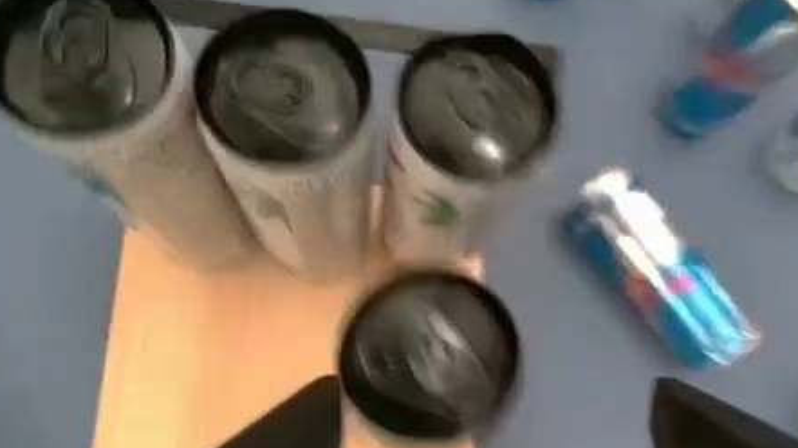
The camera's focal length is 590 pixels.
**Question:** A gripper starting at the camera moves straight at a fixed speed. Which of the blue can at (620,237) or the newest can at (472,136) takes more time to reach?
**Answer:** the blue can

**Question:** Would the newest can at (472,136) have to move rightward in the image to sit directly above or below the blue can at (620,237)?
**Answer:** yes

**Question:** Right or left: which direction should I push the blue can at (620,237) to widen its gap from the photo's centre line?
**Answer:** right

